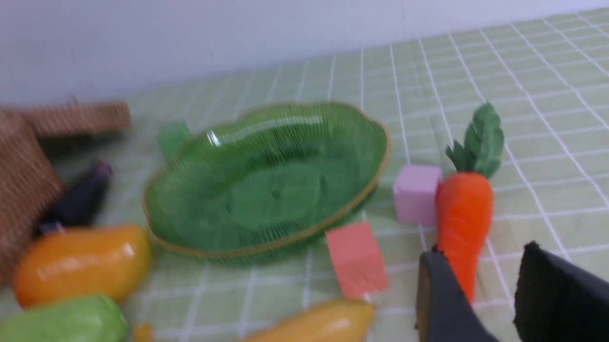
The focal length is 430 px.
Guess how far the surface at (x=520, y=176) is from the lens.
Answer:
39.6 centimeters
Please give distance of the surface at (x=528, y=180) from the surface at (x=520, y=176).
Answer:
0.8 centimeters
Check whether the distance from the camera to the surface at (x=21, y=261) exceeds 20 centimeters. Reply YES or NO.
Answer:
YES
Distance between the surface at (x=266, y=281) and the surface at (x=326, y=310) please
Answer:
9.0 centimeters
Compute the norm of the vector from the surface at (x=154, y=103) to the surface at (x=440, y=307).
Answer:
77.8 centimeters
Depth to the surface at (x=266, y=281), please.
Answer:
36.1 centimeters
